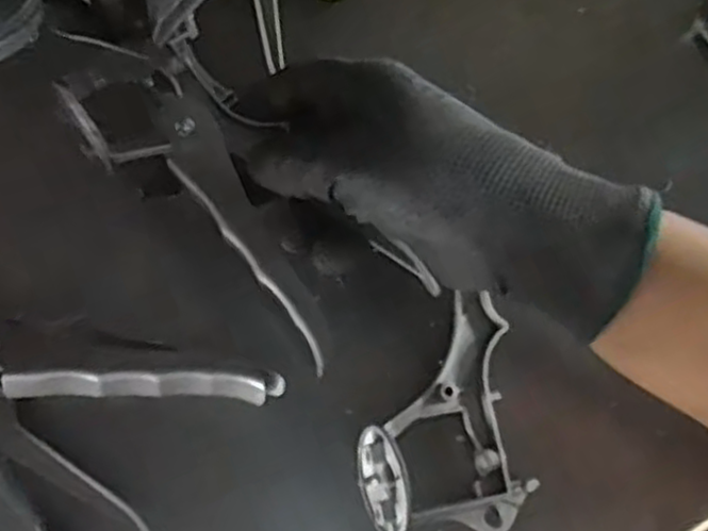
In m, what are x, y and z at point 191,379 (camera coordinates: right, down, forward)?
(-0.069, 0.048, 0.330)

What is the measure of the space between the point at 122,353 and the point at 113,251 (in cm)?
5.1

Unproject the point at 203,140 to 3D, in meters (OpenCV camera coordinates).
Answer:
(-0.061, -0.051, 0.312)

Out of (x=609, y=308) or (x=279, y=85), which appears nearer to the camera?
(x=609, y=308)

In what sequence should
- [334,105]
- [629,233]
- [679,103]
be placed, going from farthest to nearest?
[679,103], [334,105], [629,233]

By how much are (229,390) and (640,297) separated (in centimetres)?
17.0

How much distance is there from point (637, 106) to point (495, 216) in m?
0.197

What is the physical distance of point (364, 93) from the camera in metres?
0.291

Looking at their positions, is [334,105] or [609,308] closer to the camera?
[609,308]

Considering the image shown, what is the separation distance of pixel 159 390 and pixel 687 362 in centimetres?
20.3

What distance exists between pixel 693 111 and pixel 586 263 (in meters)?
0.201

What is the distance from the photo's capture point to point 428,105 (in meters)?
0.272

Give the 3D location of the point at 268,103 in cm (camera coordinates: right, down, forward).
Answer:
(-3.6, -6.8, 32.3)

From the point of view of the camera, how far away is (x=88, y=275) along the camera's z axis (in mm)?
353

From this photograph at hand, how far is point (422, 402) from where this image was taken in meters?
0.333

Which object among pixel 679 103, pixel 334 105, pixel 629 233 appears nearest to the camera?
pixel 629 233

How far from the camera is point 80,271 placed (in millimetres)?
352

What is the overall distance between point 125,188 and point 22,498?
0.471 ft

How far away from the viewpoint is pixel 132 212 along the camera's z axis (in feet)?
1.201

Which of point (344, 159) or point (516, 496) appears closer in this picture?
point (344, 159)

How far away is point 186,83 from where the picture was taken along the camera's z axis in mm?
320

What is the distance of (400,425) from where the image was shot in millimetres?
326

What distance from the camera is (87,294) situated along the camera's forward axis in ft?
1.143
